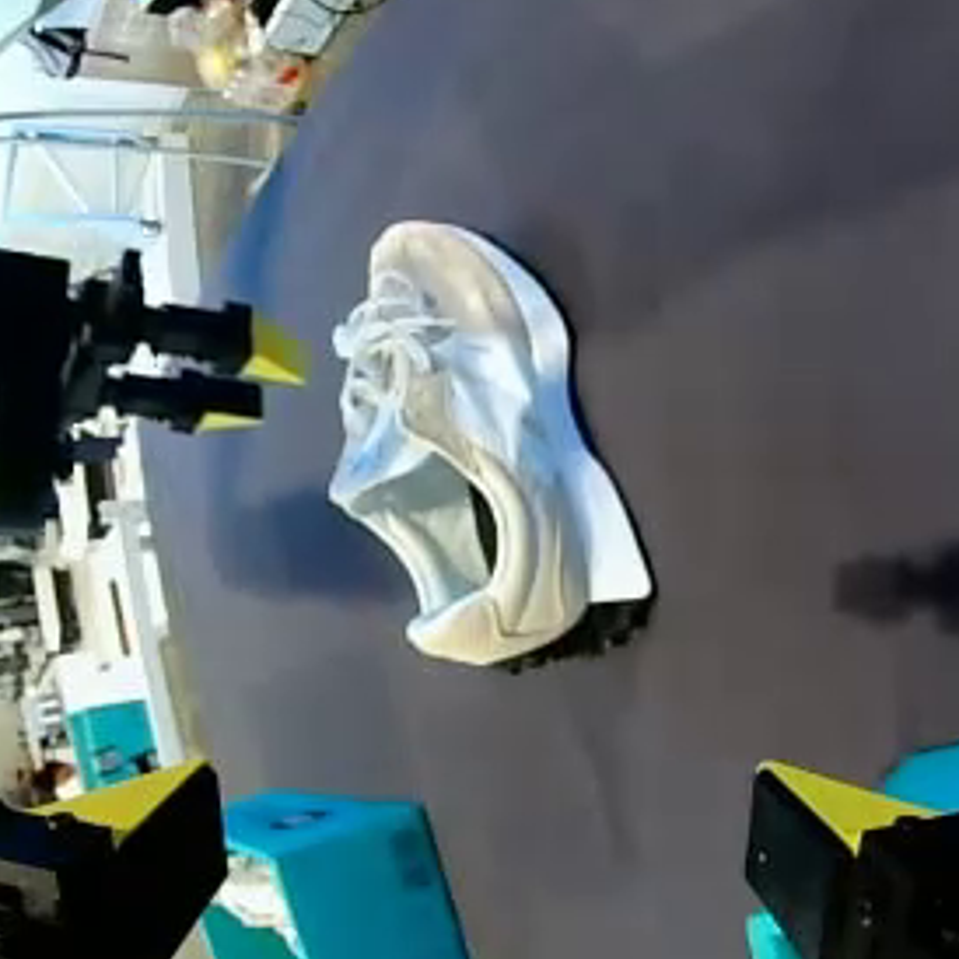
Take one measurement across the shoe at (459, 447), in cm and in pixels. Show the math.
Physical size: about 14.2 cm
Opposite edges: (331, 491), (577, 408)
Apparent size = sqrt((577 - 331)^2 + (491 - 408)^2) = 260 px
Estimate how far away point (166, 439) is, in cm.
105.0
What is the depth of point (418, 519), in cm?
40.6
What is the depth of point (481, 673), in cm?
50.2
